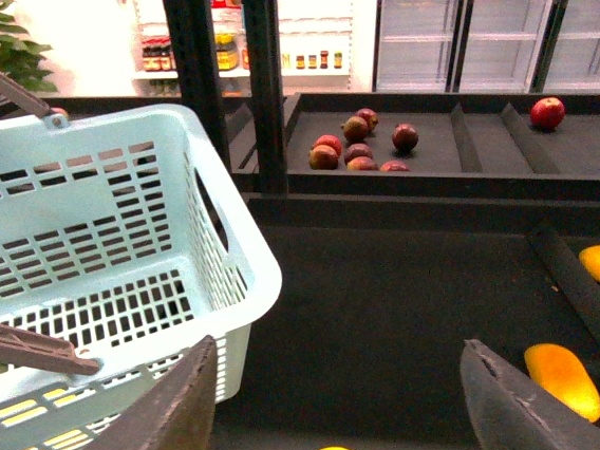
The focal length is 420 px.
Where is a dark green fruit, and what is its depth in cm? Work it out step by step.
Pixel: (357, 129)
Endpoints: (346, 138), (364, 120)
Apparent size = √((364 − 346)² + (138 − 120)²) = 25 px
Actual size ≈ 7.6 cm
Depth = focal length × actual size ÷ apparent size = 420 × 7.6 ÷ 25 = 127.7 cm
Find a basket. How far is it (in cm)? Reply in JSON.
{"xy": [96, 248], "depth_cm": 49.3}
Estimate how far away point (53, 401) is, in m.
0.263
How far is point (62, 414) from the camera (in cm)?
27.9
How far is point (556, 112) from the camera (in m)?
1.309
